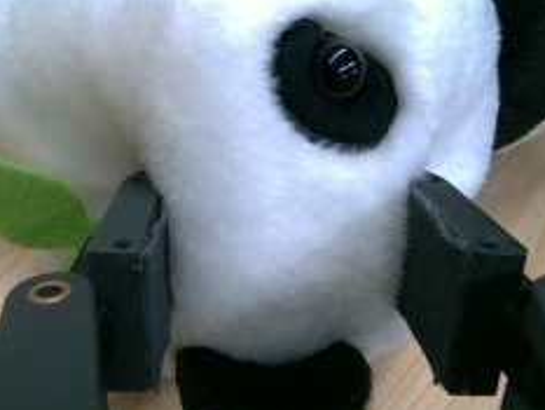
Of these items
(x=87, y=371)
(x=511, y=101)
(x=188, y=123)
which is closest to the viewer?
(x=87, y=371)

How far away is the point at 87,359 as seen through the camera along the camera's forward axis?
2.20 inches

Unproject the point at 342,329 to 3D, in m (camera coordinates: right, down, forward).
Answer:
(0.013, 0.023, 0.095)

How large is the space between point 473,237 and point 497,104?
42mm

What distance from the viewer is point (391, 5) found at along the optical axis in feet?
0.26

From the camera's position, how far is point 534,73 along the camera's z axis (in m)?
0.12

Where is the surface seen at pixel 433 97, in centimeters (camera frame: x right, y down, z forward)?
(2.6, -1.8, 8.7)

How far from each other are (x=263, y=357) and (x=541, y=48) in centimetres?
8.7

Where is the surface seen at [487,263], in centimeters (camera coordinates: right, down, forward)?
(2.9, 0.8, 7.2)

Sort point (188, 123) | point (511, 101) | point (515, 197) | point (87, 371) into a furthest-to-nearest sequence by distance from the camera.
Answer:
point (515, 197)
point (511, 101)
point (188, 123)
point (87, 371)

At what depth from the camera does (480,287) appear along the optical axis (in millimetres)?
73

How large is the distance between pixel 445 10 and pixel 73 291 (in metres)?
0.07

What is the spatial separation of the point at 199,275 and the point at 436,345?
0.131 feet

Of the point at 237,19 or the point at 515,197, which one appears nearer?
the point at 237,19

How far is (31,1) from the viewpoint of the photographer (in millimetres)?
91

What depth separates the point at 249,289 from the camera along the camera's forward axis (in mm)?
86

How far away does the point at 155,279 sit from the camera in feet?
0.26

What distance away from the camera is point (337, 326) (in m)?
0.10

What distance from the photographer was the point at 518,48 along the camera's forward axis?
0.11m

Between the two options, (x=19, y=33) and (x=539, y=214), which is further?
(x=539, y=214)

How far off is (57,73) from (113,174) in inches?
0.86

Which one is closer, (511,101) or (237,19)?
(237,19)
